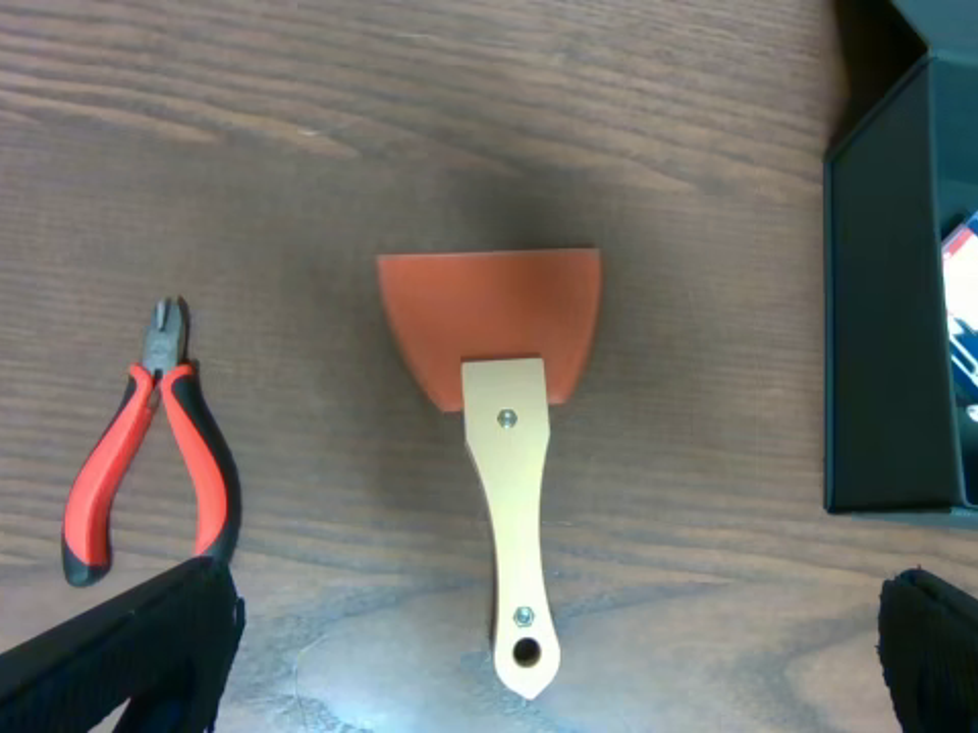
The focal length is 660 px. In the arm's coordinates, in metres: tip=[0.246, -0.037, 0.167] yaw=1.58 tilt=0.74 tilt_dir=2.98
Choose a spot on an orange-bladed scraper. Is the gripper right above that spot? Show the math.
Orange-bladed scraper: at (492, 312)
Where the gripper would land: (490, 572)
Error right in the image ~ -0.003 m
Error up in the image ~ 0.106 m
Image right, in the arm's axes = (cos(yaw), sin(yaw)) = (cos(1.58), sin(1.58)) = (-0.009, 1.000)
Image up, in the arm's axes = (-sin(yaw), cos(yaw)) = (-1.000, -0.009)
Move = error right * image right + error up * image up = -0.003 * (-0.009, 1.000) + 0.106 * (-1.000, -0.009) = (-0.106, -0.004) m
New position = tip + move = (0.246, -0.037) + (-0.106, -0.004) = (0.140, -0.041) m
Distance to move = sqrt((-0.106)**2 + (-0.004)**2) = 0.106 m
Lined up (within 0.02 m)? 0.106 >= 0.02, so no
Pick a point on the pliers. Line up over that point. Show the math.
Pliers: at (166, 373)
Where the gripper would land: (490, 572)
Error right in the image ~ -0.128 m
Error up in the image ~ 0.072 m
Image right, in the arm's axes = (cos(yaw), sin(yaw)) = (cos(1.58), sin(1.58)) = (-0.009, 1.000)
Image up, in the arm's axes = (-sin(yaw), cos(yaw)) = (-1.000, -0.009)
Move = error right * image right + error up * image up = -0.128 * (-0.009, 1.000) + 0.072 * (-1.000, -0.009) = (-0.071, -0.129) m
New position = tip + move = (0.246, -0.037) + (-0.071, -0.129) = (0.175, -0.166) m
Distance to move = sqrt((-0.071)**2 + (-0.129)**2) = 0.147 m
Lined up before moving (within 0.02 m)? 0.147 >= 0.02, so no
